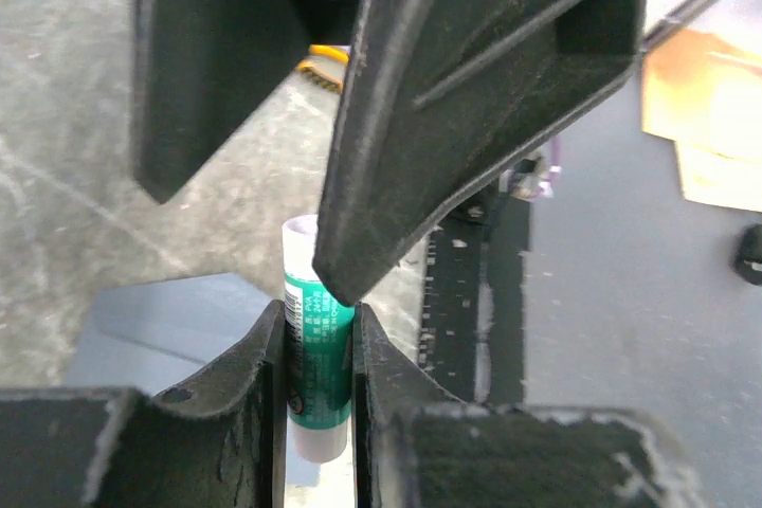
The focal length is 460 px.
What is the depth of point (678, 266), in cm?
58.3
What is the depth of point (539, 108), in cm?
9.2
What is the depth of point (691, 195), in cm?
63.1
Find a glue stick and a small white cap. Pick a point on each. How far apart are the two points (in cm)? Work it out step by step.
Glue stick: pixel (319, 318), depth ≈ 11.7 cm
Small white cap: pixel (319, 443), depth ≈ 4.5 cm
Offset in the image plane ≈ 0.5 cm
Depth offset = 11.7 − 4.5 = 7.2 cm
Total distance = √(offset in the image plane² + depth offset²) = √(0.5² + 7.2²) = 7.2 cm
